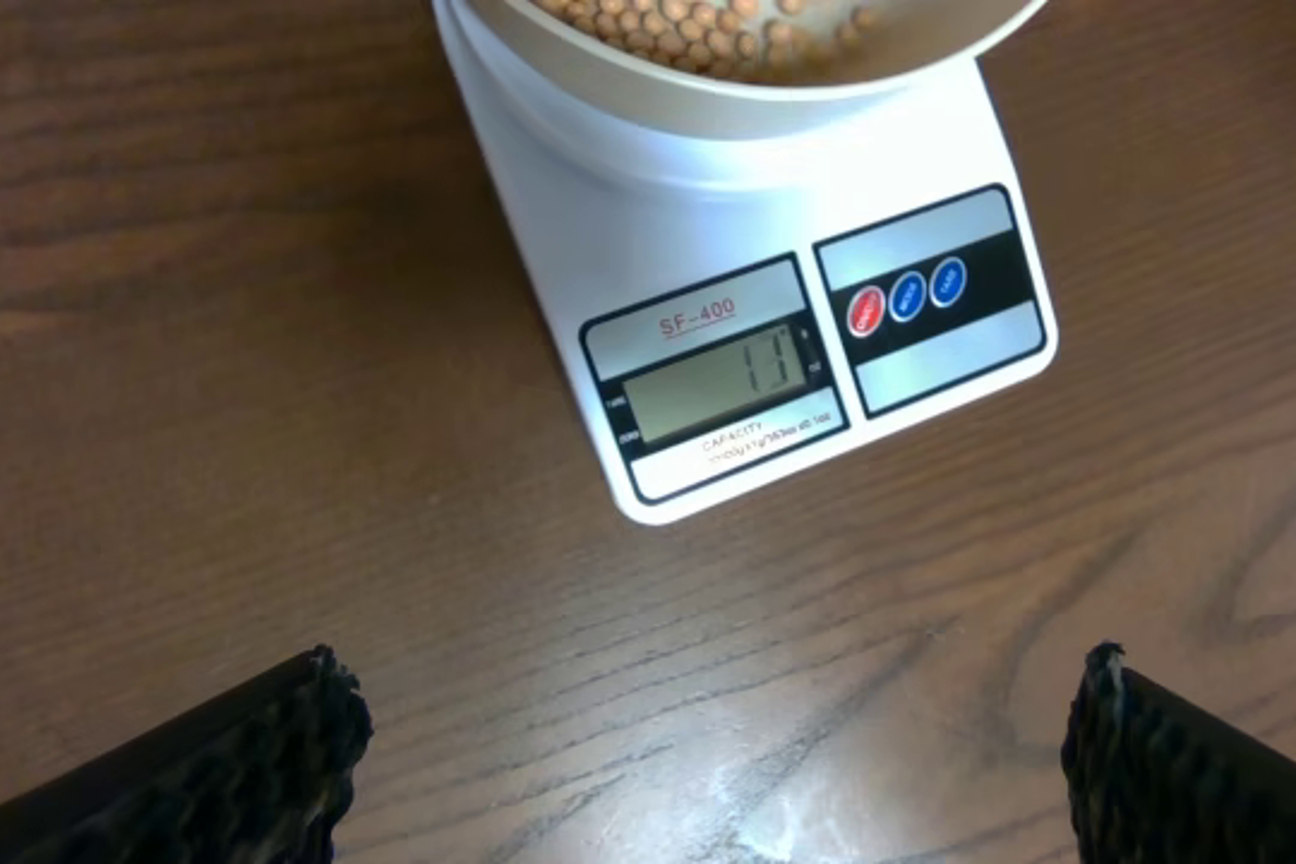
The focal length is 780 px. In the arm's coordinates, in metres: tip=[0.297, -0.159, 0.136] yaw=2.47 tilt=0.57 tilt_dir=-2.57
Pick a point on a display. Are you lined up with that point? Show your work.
Display: at (745, 373)
Where the gripper would land: (619, 580)
Offset right in the picture ≈ 0.034 m
Offset up in the picture ≈ 0.062 m
Picture right, in the arm's axes = (cos(yaw), sin(yaw)) = (cos(2.47), sin(2.47)) = (-0.783, 0.622)
Picture up, in the arm's axes = (-sin(yaw), cos(yaw)) = (-0.622, -0.783)
Move = offset right × picture right + offset up × picture up = 0.034 × (-0.783, 0.622) + 0.062 × (-0.622, -0.783) = (-0.065, -0.027) m
Goal = tip + move = (0.297, -0.159) + (-0.065, -0.027) = (0.232, -0.186) m
Distance to move = √((-0.065)² + (-0.027)²) = 0.070 m
Lined up (within 0.02 m)? 0.070 ≥ 0.02, so no
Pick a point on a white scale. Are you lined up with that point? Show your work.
White scale: at (793, 284)
Where the gripper would land: (619, 580)
Offset right in the picture ≈ 0.046 m
Offset up in the picture ≈ 0.088 m
Picture right, in the arm's axes = (cos(yaw), sin(yaw)) = (cos(2.47), sin(2.47)) = (-0.783, 0.622)
Picture up, in the arm's axes = (-sin(yaw), cos(yaw)) = (-0.622, -0.783)
Move = offset right × picture right + offset up × picture up = 0.046 × (-0.783, 0.622) + 0.088 × (-0.622, -0.783) = (-0.091, -0.040) m
Goal = tip + move = (0.297, -0.159) + (-0.091, -0.040) = (0.206, -0.199) m
Distance to move = √((-0.091)² + (-0.040)²) = 0.099 m
Lined up (within 0.02 m)? 0.099 ≥ 0.02, so no
